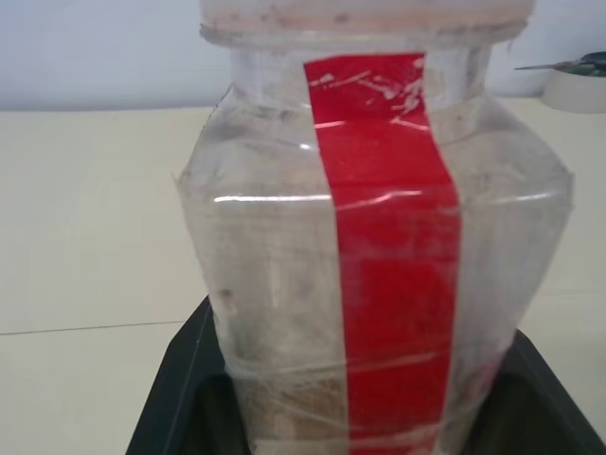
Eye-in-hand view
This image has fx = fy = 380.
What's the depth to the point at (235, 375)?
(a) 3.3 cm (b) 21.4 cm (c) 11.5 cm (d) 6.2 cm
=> d
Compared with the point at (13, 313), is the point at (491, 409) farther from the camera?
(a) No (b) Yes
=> a
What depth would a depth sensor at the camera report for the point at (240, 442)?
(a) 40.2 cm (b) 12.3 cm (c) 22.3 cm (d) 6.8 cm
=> d
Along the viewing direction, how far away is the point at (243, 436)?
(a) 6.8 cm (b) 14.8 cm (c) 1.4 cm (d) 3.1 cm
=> a
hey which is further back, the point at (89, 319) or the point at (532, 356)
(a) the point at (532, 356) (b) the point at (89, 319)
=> b
